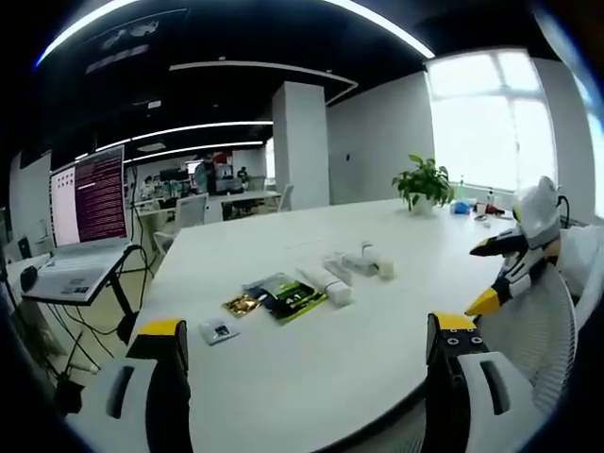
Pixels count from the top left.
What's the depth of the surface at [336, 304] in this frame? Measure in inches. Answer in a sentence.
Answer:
The surface at [336, 304] lies at roughly 14.5 inches from the camera.
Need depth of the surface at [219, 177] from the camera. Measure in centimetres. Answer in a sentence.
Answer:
In this image, the depth of the surface at [219, 177] is roughly 331.8 centimetres.
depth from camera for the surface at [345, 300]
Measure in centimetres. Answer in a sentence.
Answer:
The surface at [345, 300] is at a depth of 37.3 centimetres.
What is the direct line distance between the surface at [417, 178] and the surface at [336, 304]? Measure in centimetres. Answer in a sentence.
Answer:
A straight line from the surface at [417, 178] to the surface at [336, 304] would be 96.7 centimetres long.
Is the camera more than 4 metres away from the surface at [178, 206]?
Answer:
No.
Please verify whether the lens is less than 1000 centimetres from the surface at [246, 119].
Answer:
Yes.
